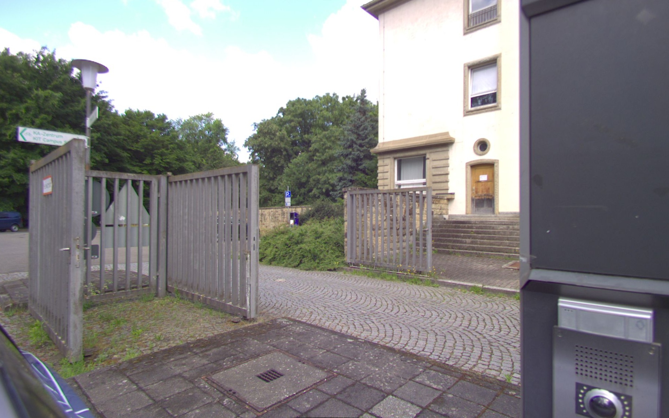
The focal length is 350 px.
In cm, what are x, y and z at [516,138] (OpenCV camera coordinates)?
(740, -266, 1376)

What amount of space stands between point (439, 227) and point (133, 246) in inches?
420

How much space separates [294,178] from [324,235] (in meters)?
29.3

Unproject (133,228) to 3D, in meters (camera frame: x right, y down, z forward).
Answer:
(-3.46, 0.35, 6.15)

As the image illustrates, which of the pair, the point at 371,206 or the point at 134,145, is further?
the point at 134,145

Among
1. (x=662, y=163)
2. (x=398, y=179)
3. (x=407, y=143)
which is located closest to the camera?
(x=662, y=163)

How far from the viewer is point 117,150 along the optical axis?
4686 centimetres

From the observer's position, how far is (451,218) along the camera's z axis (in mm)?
15402

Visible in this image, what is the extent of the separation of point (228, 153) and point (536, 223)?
68.9 meters

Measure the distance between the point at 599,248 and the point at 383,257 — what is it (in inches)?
235

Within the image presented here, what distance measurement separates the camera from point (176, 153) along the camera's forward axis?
1994 inches

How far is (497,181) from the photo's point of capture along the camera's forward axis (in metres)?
14.1

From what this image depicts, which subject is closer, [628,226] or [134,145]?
[628,226]

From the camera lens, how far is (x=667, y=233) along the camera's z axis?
9286 mm

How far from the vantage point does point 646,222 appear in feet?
35.6

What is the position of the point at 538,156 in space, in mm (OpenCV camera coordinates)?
(7964, -1883, 13223)

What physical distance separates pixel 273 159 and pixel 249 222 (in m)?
45.3

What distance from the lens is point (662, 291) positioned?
6718mm

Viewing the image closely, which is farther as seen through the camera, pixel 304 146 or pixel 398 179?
pixel 304 146

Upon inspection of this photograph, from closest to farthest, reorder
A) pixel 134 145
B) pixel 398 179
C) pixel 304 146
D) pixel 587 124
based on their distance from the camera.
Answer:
pixel 587 124
pixel 398 179
pixel 134 145
pixel 304 146

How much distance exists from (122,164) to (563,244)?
169ft

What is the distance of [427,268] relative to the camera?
8598mm

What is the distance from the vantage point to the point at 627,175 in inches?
451
